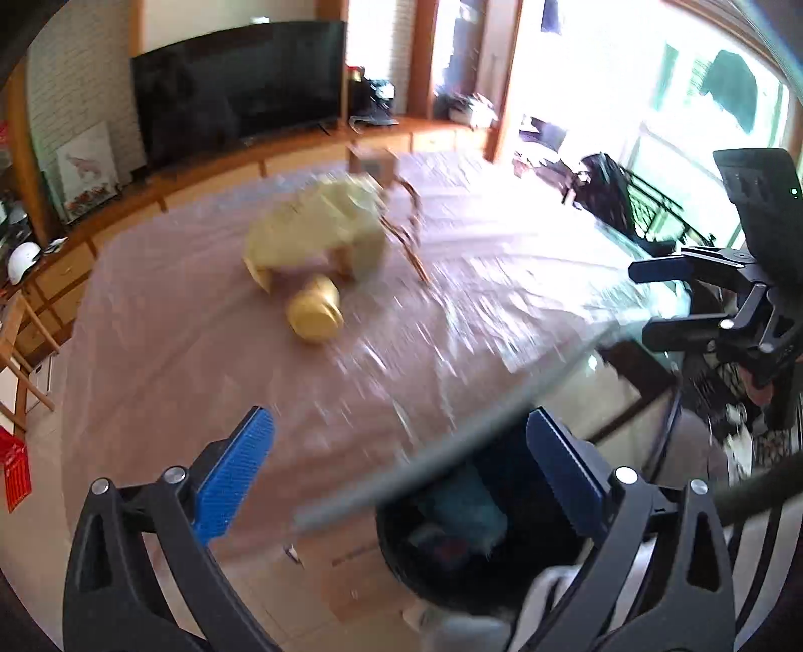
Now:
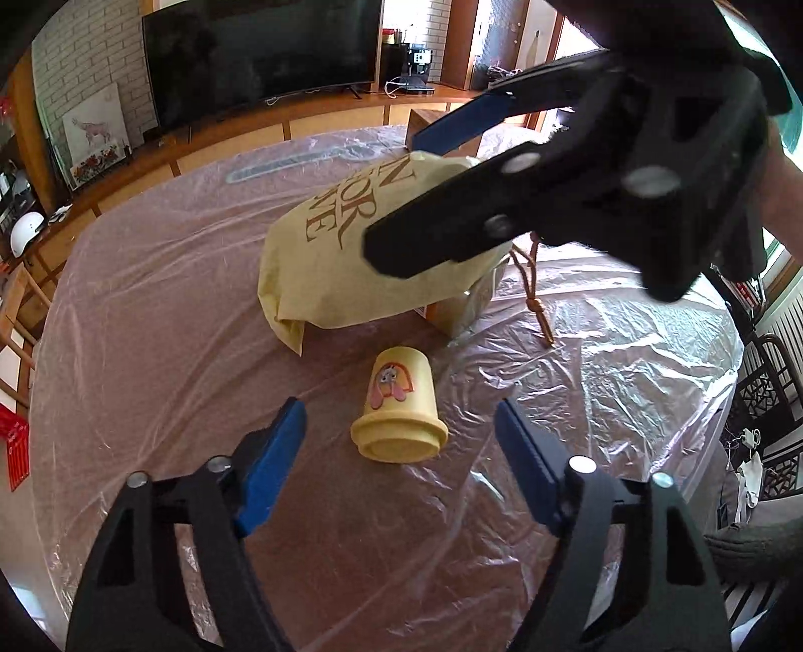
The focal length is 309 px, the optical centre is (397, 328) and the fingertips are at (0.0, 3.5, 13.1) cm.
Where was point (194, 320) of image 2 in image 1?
[202, 288]
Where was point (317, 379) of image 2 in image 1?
[278, 308]
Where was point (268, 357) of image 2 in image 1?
[249, 299]
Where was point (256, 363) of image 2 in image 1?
[242, 304]
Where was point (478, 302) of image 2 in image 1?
[367, 258]
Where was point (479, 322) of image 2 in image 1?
[379, 274]
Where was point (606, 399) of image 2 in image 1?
[471, 316]
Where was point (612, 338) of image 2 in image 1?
[485, 282]
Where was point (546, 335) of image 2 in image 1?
[422, 278]
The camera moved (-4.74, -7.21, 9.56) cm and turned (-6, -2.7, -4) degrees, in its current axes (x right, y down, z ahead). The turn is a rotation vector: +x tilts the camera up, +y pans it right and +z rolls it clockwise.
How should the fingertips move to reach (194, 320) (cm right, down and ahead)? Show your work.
Same point in image 1: (202, 288)
Lens distortion: too large to triangulate
Depth ≈ 15.1 cm
Right of the camera ≈ -11.7 cm
Down from the camera ≈ -0.5 cm
Offset = (right, down, depth) − fingertips = (-11.7, -0.5, 15.1) − (0.0, 3.5, 13.1) = (-11.7, -4.0, 2.0) cm
If I closed now, would that point be between the fingertips? no
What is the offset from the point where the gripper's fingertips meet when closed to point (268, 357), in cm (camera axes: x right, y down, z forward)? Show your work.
Same point in image 1: (249, 299)
Lens distortion: too large to triangulate
Depth ≈ 14.3 cm
Right of the camera ≈ -6.4 cm
Down from the camera ≈ 1.4 cm
Offset = (right, down, depth) − fingertips = (-6.4, 1.4, 14.3) − (0.0, 3.5, 13.1) = (-6.4, -2.1, 1.2) cm
If I closed now, would that point be between the fingertips? no
